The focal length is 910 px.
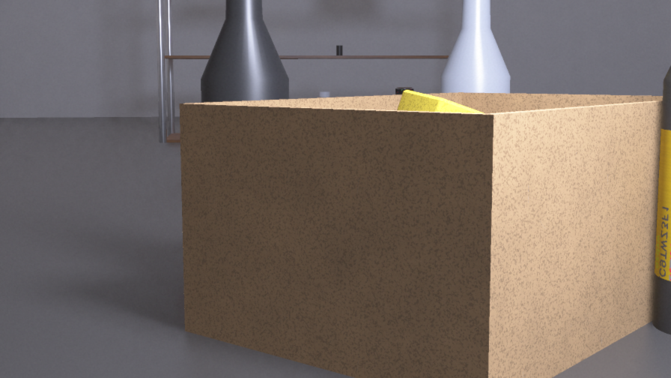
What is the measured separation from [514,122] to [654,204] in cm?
23.3

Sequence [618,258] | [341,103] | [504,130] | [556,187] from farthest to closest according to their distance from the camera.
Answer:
[341,103] > [618,258] > [556,187] > [504,130]

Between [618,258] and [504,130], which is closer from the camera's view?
[504,130]

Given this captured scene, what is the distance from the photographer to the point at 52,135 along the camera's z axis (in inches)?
106.10

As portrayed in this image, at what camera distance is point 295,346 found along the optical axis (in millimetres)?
610

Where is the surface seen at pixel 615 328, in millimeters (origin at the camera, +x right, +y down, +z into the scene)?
(201, 100, 653)

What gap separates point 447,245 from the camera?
1.717 ft

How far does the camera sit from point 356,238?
0.566m

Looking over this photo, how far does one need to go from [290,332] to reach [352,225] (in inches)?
3.74

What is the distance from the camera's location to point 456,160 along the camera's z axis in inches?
20.22

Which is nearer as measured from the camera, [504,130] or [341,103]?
[504,130]

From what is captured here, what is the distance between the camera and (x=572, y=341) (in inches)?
23.53

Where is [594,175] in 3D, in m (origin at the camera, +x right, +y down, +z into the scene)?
(0.171, -0.009, 0.602)

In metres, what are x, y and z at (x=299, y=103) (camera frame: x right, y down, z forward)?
(-0.030, -0.070, 0.748)

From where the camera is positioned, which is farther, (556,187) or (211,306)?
(211,306)

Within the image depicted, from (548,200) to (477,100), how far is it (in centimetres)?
38.7

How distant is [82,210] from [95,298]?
513 mm

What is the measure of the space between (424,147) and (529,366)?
5.89 inches

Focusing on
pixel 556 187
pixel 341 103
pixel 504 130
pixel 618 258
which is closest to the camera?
pixel 504 130

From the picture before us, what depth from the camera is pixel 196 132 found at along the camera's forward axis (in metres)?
0.652

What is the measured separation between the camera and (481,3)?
0.965 meters

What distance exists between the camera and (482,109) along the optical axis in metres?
0.926

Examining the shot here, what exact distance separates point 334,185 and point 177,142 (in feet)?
6.204
